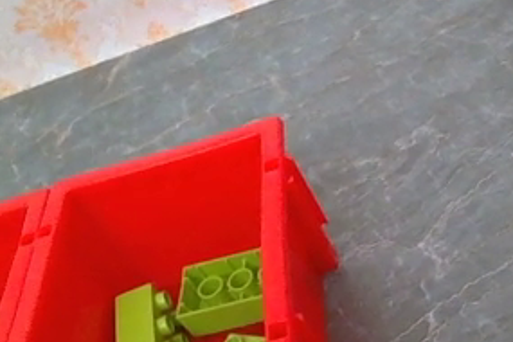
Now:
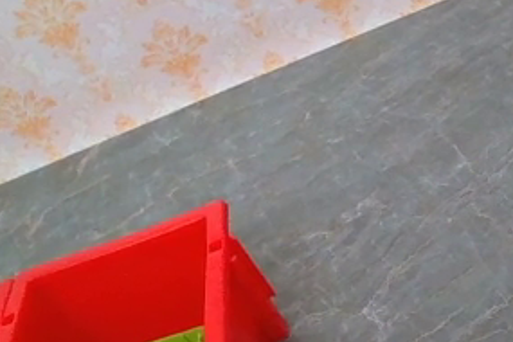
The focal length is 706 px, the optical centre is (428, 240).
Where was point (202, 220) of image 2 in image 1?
[256, 137]
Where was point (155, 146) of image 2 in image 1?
[191, 58]
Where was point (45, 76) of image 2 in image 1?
out of view
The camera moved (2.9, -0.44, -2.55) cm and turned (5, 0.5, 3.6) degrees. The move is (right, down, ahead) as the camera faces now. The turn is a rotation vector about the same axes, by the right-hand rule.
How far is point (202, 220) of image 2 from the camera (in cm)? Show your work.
Match in image 1: (256, 137)
Lens distortion: small
With the camera's turn undone = (256, 137) rotated by (-5, -0.5, -3.6) degrees = (247, 210)
Shift in x = 247 - 202 = 45 px
Pixels from centre = 247 - 428 = -181 px
Depth = (focal length × move right - pixels from centre × move ahead) / shift = (706 × 2.9 - (-181) × (-2.55)) / 45 = (2047.4 - 461.55) / 45 = 1585.85 / 45 = 35.2 cm
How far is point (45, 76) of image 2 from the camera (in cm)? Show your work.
Match in image 1: out of view, so can't triangulate
Depth ≈ 58.0 cm
